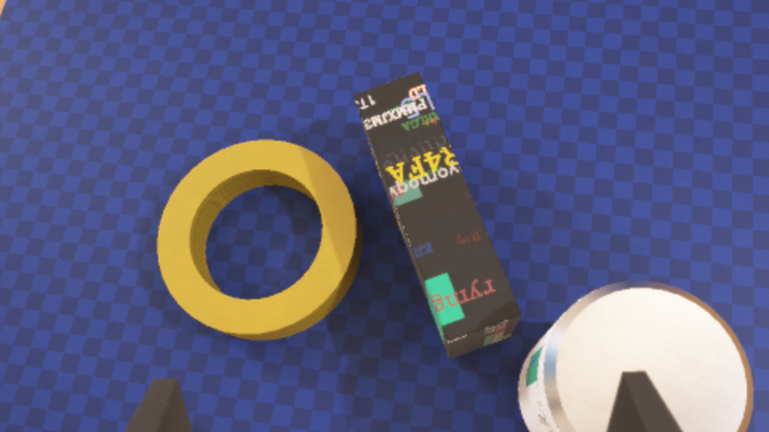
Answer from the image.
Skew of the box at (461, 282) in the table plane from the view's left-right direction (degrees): 71°
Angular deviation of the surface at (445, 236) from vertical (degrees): 90°
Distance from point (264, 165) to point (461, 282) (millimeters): 145 mm
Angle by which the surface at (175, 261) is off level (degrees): 0°
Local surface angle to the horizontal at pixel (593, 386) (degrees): 0°
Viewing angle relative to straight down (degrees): 20°
